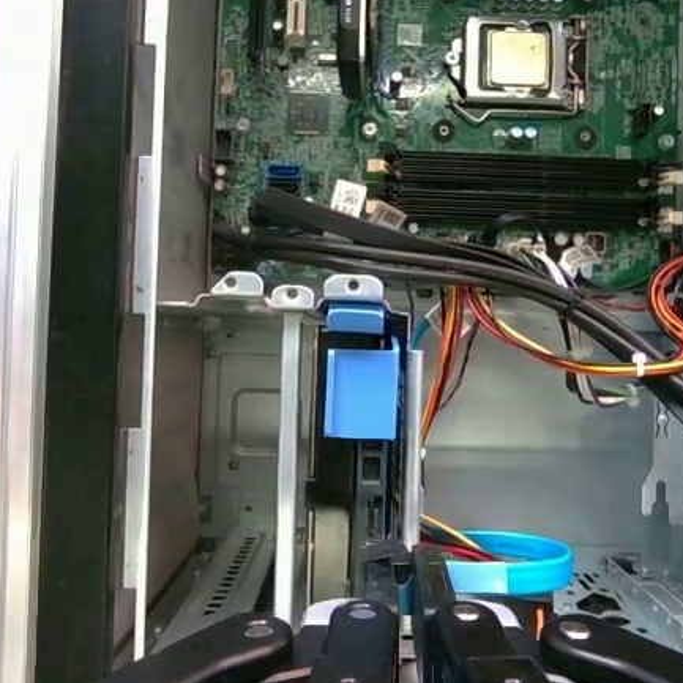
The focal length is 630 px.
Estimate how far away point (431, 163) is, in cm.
31.9
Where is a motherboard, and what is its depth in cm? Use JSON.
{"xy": [434, 84], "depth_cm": 32.8}
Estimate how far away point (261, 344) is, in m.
0.335
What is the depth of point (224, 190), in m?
0.320
